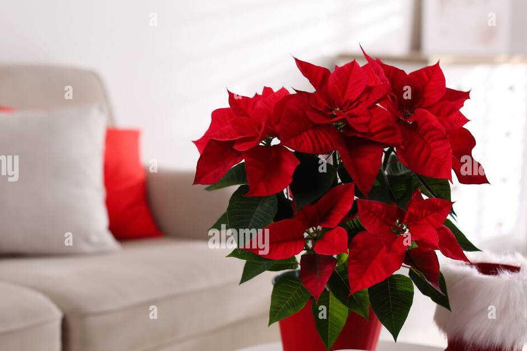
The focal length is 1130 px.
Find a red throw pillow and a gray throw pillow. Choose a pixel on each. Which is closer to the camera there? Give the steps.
Red throw pillow: pixel (123, 185), depth ≈ 253.5 cm
Gray throw pillow: pixel (35, 177), depth ≈ 228.5 cm
Compare the depths: 228.5 < 253.5
Answer: gray throw pillow
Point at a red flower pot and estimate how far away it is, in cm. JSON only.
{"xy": [314, 347], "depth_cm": 152.5}
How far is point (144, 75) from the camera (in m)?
3.043
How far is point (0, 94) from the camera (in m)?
2.478
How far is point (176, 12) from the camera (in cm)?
307.9
